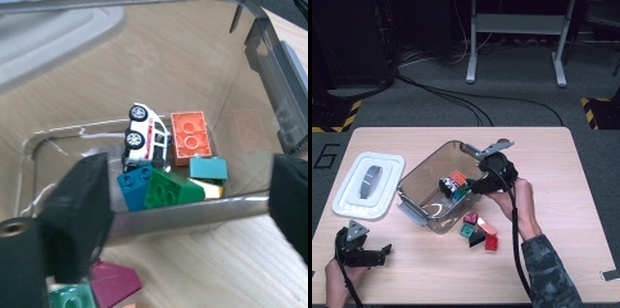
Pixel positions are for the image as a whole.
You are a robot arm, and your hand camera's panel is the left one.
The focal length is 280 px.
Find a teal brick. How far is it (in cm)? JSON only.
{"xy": [208, 168], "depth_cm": 23.9}
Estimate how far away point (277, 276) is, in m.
0.234
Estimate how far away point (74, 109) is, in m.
0.305
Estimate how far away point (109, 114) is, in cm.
30.3
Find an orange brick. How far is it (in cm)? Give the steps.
Position in the image: (190, 134)
Endpoints: (174, 139), (207, 136)
Size in pixels = √((207 - 174)² + (139 - 136)²) = 33 px
Real size ≈ 3.2 cm
Depth = focal length · real size / size in pixels = 280 · 3.2 / 33 = 27.2 cm
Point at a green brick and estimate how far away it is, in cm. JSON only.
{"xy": [171, 189], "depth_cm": 21.4}
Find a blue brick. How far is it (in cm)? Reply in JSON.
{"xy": [132, 186], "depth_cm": 23.3}
